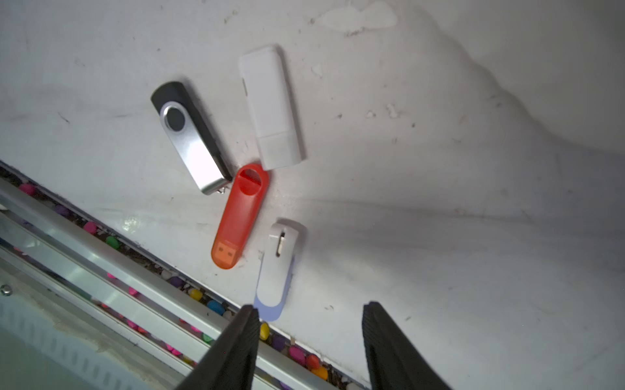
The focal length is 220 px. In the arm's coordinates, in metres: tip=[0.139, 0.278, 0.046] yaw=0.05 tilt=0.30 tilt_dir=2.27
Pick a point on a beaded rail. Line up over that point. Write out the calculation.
Beaded rail: at (101, 236)
Where the gripper would land: (321, 269)
Error right in the image ≈ -0.181 m
Error up in the image ≈ -0.003 m
Image right, in the arm's axes = (cos(yaw), sin(yaw)) = (cos(0.05), sin(0.05)) = (0.999, 0.050)
Image up, in the arm's axes = (-sin(yaw), cos(yaw)) = (-0.050, 0.999)
Move = error right × image right + error up × image up = -0.181 × (0.999, 0.050) + (-0.003) × (-0.050, 0.999) = (-0.181, -0.012) m
New position = tip + move = (0.139, 0.278) + (-0.181, -0.012) = (-0.042, 0.266) m
Length of the move = √((-0.181)² + (-0.012)²) = 0.181 m
Lined up already (within 0.02 m)? 0.181 ≥ 0.02, so no
